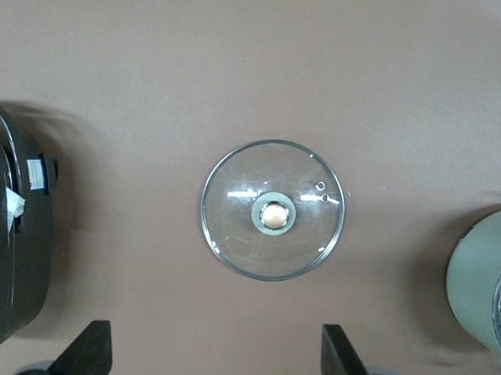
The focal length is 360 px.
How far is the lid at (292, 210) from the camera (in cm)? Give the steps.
Actual size ≈ 24.1 cm
Edge pixels: (201, 210), (344, 210)
Size in pixels = 344 − 201 = 143 px
Distance = focal length × actual size ÷ size in pixels = 360 × 24.1 ÷ 143 = 60.7 cm
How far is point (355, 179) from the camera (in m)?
0.600
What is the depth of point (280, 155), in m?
0.597
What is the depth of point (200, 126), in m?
0.595
